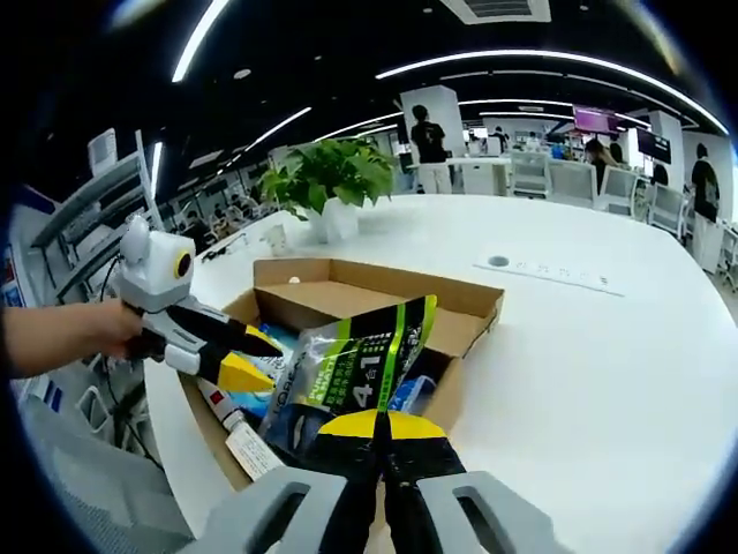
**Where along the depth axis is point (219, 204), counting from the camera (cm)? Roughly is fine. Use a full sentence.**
The distance from the camera to point (219, 204) is 480cm.

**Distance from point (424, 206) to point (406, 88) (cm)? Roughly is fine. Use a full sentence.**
distance from point (406, 88) to point (424, 206) is roughly 525cm

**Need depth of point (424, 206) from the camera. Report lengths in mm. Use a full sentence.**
The distance from the camera to point (424, 206) is 852mm.

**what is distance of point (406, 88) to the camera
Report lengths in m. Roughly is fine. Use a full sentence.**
Relative to the camera, point (406, 88) sits at a depth of 3.91m.

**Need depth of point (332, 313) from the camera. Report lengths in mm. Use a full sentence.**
The estimated depth of point (332, 313) from the camera is 225mm.

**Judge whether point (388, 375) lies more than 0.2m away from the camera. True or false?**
false

